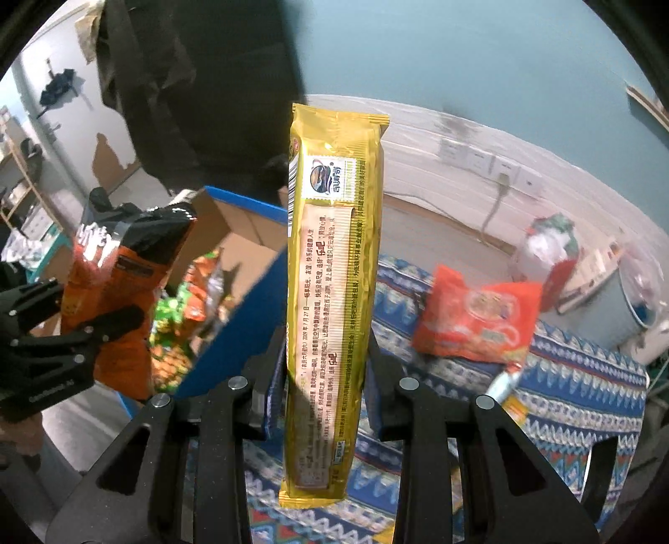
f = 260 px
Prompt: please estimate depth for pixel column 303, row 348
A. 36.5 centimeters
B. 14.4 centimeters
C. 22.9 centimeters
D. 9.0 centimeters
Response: D

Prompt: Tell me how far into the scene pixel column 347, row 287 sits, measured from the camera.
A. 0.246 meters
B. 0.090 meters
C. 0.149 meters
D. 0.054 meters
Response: B

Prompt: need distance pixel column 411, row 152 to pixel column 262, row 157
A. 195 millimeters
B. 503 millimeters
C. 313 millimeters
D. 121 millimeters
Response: B

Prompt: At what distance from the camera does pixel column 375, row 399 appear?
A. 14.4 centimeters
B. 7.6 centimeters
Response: B

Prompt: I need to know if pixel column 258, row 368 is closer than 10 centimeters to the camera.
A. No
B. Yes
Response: B

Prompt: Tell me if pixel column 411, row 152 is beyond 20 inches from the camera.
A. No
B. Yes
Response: B

